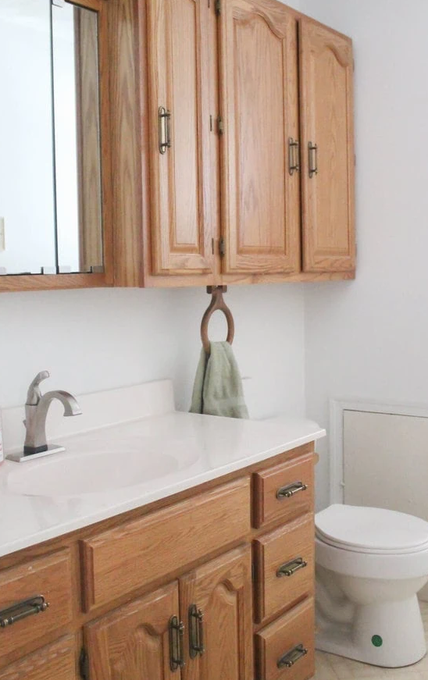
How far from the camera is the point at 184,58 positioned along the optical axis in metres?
2.04

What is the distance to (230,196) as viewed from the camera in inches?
88.4

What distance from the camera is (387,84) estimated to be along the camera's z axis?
2.93 meters

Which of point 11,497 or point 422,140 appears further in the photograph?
point 422,140

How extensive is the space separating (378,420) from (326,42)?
4.73ft

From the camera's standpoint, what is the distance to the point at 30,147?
1.83 metres

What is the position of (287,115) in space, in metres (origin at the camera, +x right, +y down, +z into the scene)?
(0.24, -0.74, 2.52)

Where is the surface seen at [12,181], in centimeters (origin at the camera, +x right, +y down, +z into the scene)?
(-47, -37, 179)

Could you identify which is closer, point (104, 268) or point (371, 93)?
point (104, 268)

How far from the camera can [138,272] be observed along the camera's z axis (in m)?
1.95

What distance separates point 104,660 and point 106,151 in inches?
48.1

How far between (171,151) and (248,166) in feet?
1.29

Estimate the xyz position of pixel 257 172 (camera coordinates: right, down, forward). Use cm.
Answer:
(13, -52, 237)

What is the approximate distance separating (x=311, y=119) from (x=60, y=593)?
187 centimetres

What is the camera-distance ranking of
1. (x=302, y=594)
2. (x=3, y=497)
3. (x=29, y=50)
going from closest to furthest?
(x=3, y=497), (x=29, y=50), (x=302, y=594)

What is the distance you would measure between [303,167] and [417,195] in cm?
55

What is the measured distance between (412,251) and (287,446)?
1.26 m

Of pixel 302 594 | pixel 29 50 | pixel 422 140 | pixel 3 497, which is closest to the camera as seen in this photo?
pixel 3 497

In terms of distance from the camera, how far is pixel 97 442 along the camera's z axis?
2.01 metres

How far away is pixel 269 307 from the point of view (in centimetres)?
301

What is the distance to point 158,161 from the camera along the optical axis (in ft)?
6.43

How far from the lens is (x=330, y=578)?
2643 millimetres

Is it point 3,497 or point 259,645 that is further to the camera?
point 259,645
